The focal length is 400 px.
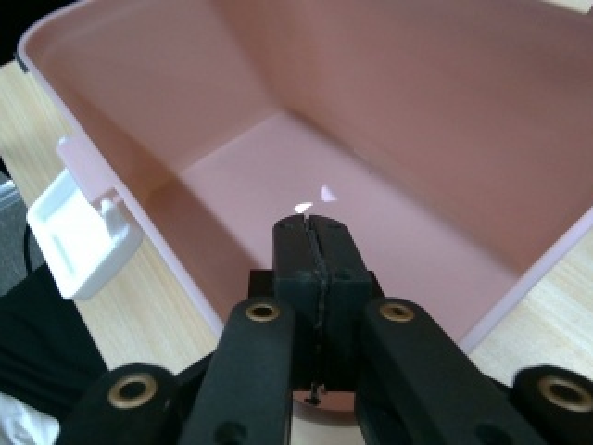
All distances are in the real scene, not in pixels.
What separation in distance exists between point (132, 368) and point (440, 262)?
7.90 inches

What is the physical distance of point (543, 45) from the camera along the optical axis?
0.507 feet

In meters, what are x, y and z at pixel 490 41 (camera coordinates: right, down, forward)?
(0.079, -0.074, 0.169)

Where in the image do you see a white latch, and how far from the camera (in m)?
(78, 234), 0.132 m

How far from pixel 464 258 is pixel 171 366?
0.170 meters

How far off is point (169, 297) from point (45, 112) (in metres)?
0.239

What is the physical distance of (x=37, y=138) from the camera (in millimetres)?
327

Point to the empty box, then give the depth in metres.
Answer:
(399, 112), 0.234 metres

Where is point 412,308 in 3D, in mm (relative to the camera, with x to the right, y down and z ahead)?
(20, 15, 73)

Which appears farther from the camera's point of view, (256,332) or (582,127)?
(582,127)

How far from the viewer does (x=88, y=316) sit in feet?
0.751

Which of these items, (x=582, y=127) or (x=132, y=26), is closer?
(x=582, y=127)

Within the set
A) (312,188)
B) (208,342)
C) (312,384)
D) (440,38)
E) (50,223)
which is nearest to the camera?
(312,384)

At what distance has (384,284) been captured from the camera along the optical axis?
0.739ft

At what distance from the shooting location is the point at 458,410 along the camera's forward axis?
0.166ft

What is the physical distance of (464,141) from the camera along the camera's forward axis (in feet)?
0.682

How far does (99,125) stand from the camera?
21.8 cm

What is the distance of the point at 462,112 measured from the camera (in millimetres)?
199

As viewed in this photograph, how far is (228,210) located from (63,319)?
0.648 ft
